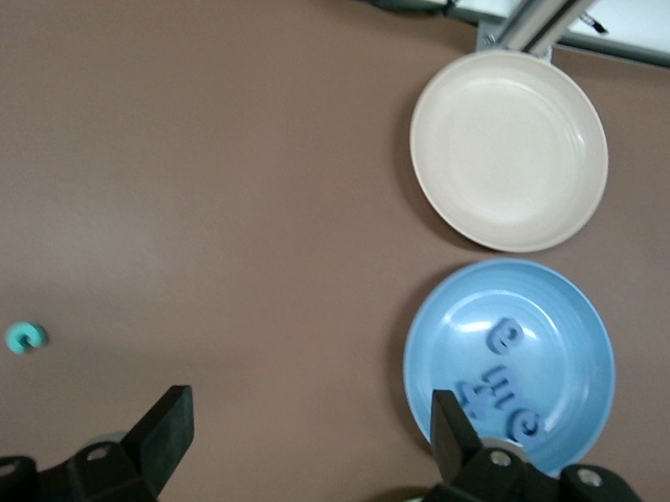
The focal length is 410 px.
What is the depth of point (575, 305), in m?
0.381
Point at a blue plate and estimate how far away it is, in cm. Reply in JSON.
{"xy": [586, 315], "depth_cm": 37.9}
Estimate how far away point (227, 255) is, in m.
0.371
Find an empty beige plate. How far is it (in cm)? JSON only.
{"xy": [508, 152], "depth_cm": 40.6}
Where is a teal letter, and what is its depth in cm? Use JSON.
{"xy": [24, 336], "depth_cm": 34.3}
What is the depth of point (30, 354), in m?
0.345
